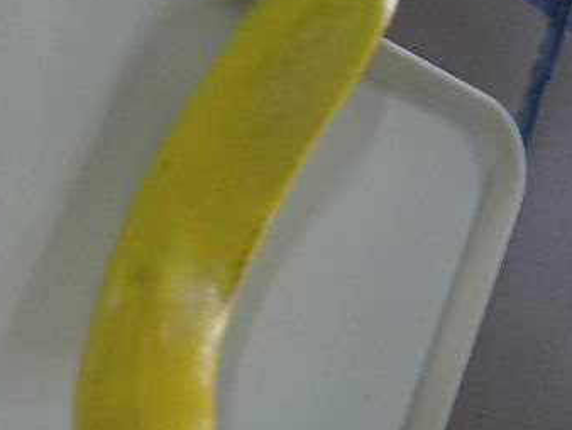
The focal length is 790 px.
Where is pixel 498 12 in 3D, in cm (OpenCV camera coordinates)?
(8.5, -8.1, 30.9)

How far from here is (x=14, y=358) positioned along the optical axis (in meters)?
0.239

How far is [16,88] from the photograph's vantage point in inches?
9.11

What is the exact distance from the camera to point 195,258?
229 millimetres

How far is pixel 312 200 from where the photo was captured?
0.278m

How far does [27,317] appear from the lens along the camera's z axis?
0.240 meters

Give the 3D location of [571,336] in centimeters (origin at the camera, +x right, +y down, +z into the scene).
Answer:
(13.2, 5.6, 35.2)

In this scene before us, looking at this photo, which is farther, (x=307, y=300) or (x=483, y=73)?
(x=483, y=73)

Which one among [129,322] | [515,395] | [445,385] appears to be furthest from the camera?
[515,395]

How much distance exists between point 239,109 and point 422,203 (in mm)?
99

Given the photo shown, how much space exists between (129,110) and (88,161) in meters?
0.020

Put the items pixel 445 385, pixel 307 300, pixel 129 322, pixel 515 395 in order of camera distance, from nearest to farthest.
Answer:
pixel 129 322 → pixel 307 300 → pixel 445 385 → pixel 515 395

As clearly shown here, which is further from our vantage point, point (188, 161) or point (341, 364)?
point (341, 364)

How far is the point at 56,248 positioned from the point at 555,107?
21.1 centimetres

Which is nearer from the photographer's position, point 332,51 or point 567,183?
point 332,51

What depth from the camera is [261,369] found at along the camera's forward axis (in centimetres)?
27.6

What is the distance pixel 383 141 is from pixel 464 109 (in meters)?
0.037

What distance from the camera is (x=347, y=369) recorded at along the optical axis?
11.53 inches

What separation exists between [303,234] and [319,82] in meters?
0.063

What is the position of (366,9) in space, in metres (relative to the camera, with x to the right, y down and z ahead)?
(0.024, -0.061, 0.234)

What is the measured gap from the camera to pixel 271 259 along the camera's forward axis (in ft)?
0.897

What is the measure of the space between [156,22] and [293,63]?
0.153 ft

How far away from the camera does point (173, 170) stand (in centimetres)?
23.1
